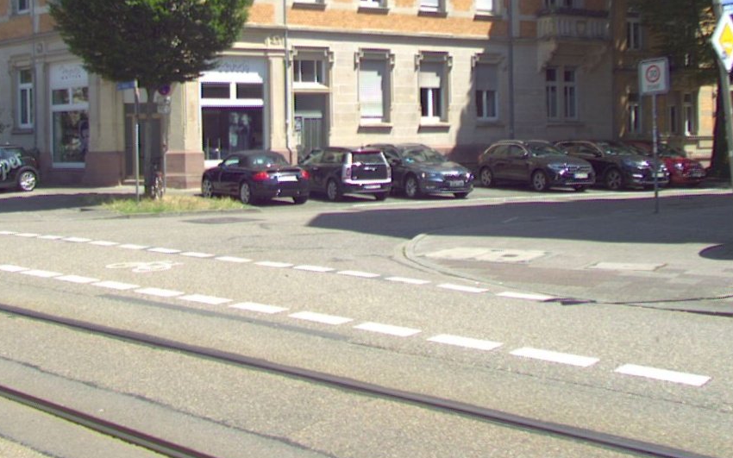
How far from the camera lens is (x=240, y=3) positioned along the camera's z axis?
20286mm

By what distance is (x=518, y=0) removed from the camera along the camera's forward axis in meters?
33.3

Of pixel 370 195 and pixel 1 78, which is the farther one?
pixel 1 78

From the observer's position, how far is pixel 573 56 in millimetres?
35039

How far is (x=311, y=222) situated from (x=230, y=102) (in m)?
15.7

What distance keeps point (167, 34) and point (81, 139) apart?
9.50 meters

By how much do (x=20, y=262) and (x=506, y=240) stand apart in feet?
23.2

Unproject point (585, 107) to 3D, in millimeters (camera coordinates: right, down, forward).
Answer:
(8760, -4789, 35497)

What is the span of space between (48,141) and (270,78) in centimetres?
795

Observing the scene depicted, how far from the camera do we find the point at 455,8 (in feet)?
104

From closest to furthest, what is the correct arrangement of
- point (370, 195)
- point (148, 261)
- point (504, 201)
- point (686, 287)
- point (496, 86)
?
point (686, 287)
point (148, 261)
point (370, 195)
point (504, 201)
point (496, 86)

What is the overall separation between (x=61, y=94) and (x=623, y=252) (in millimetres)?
22811

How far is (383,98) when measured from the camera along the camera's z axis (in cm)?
3064

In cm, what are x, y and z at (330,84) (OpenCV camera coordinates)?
(-124, -478, 2927)

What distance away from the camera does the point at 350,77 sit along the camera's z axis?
29659 millimetres

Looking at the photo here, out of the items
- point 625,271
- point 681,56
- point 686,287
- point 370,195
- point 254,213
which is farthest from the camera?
point 681,56

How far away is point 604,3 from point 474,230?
23559mm

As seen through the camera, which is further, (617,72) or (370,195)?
(617,72)

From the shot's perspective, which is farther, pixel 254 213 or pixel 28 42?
pixel 28 42

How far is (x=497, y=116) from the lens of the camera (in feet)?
110

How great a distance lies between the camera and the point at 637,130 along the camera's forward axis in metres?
37.9

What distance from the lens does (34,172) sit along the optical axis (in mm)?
24929

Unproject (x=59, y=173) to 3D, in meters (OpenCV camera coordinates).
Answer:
(-10.23, -1.75, 27.78)
